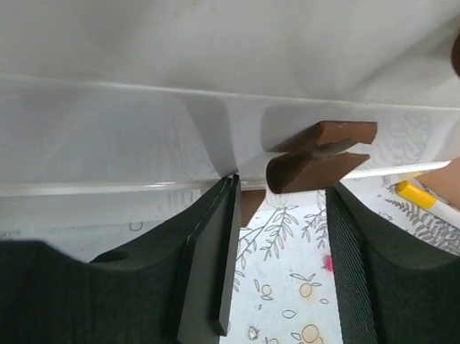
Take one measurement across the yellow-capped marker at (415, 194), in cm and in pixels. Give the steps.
Actual size ≈ 3.4 cm
Edges: (396, 185), (434, 204)
Size in the image = √((434 - 396)² + (204 - 185)²) = 42 px
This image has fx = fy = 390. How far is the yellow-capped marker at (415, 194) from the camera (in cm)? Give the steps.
Depth = focal length × actual size / size in the image = 390 × 3.4 / 42 = 31.6 cm
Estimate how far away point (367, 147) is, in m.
0.14
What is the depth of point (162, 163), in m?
0.12
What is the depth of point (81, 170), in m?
0.11
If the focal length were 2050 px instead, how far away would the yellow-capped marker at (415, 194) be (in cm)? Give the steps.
Depth = focal length × actual size / size in the image = 2050 × 3.4 / 42 = 166.0 cm
